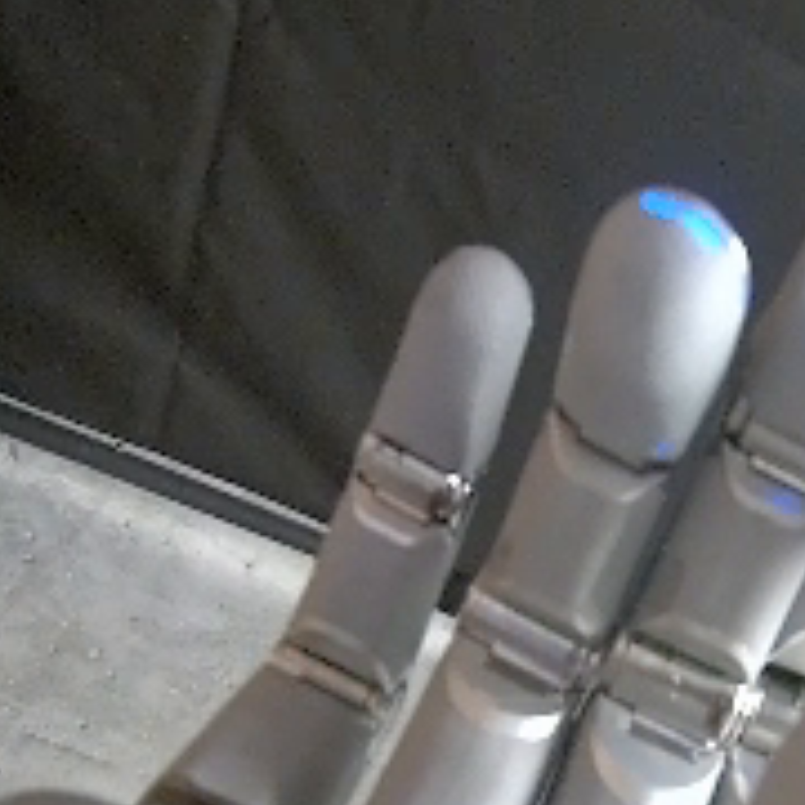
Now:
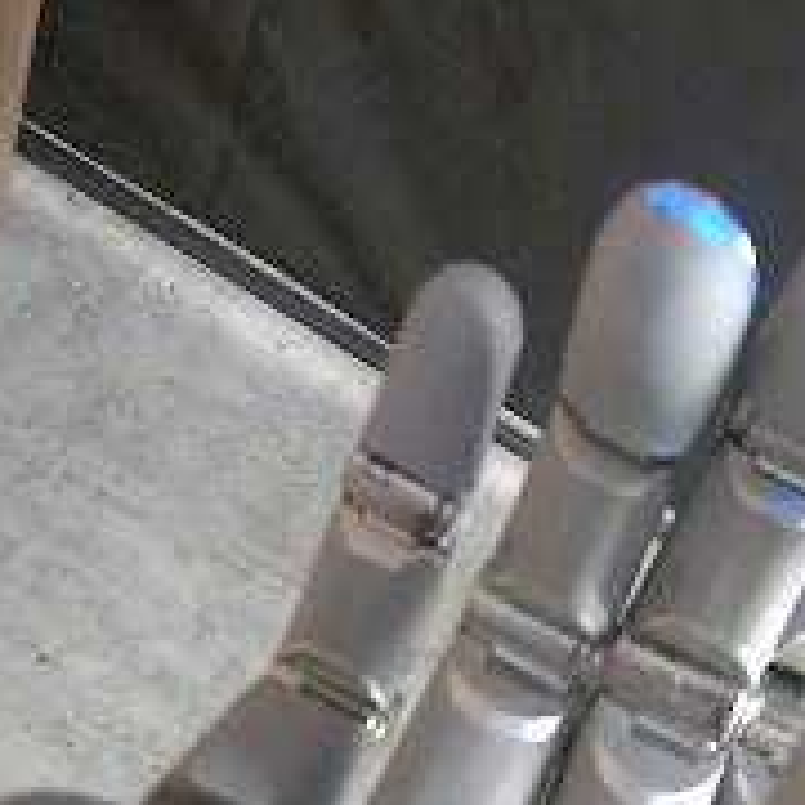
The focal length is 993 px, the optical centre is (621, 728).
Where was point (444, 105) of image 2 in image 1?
[399, 288]
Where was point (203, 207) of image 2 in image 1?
[157, 436]
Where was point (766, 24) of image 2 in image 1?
[725, 150]
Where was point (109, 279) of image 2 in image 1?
[60, 526]
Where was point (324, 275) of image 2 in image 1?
[287, 477]
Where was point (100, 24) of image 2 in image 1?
[30, 268]
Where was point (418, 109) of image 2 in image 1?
[371, 298]
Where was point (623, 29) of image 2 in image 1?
[577, 180]
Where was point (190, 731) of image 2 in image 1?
out of view
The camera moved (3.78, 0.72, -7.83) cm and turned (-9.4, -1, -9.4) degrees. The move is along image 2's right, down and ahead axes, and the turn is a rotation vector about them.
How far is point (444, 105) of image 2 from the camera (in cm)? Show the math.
Match in image 1: (399, 288)
Lens distortion: small, but non-square pixels can throw off triangulation
Depth by eye ≈ 63.5 cm
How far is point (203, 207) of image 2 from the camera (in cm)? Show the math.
Match in image 1: (157, 436)
Lens distortion: small, but non-square pixels can throw off triangulation
Depth by eye ≈ 70.9 cm
